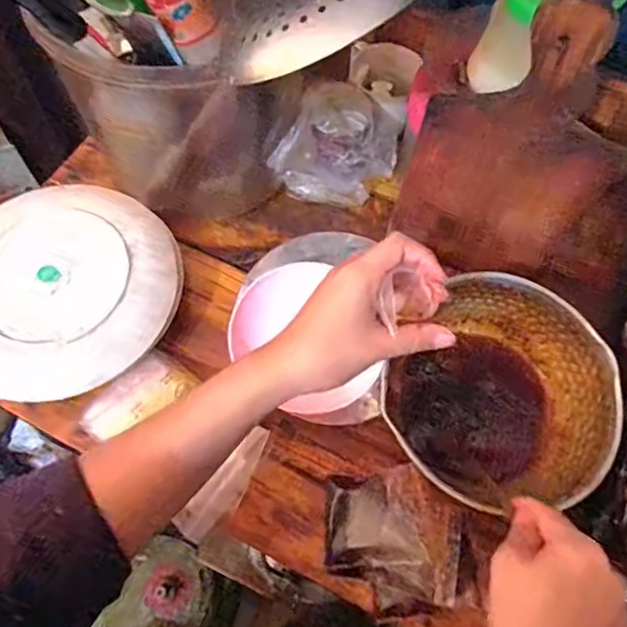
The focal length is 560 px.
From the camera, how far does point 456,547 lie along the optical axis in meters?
0.45

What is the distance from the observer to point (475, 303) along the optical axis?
1.686 feet

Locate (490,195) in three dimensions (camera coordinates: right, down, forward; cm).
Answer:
(15.2, -10.2, 46.9)

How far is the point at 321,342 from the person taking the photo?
341 mm

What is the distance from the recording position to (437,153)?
45.3 cm

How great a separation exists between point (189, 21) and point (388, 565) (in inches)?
16.83

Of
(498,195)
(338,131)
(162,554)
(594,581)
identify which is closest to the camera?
(594,581)

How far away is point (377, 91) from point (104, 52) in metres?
0.31

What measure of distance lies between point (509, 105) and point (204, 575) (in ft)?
3.25

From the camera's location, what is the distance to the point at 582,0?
1.047ft

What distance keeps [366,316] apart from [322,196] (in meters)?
0.28

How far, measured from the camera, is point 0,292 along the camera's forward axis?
0.47 metres

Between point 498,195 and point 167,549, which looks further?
point 167,549

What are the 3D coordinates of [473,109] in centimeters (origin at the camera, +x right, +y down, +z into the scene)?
(12.3, -15.7, 41.2)

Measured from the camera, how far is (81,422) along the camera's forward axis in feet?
1.58

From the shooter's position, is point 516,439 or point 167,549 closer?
point 516,439

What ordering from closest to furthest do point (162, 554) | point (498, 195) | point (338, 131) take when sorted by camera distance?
point (498, 195) < point (338, 131) < point (162, 554)

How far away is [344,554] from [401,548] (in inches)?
1.72

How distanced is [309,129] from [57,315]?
273 mm

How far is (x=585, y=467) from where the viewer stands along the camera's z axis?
0.46 metres

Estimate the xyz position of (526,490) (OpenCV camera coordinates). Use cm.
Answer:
(17.2, 14.1, 47.2)

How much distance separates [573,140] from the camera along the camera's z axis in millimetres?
405

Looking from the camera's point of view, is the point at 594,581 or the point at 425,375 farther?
the point at 425,375
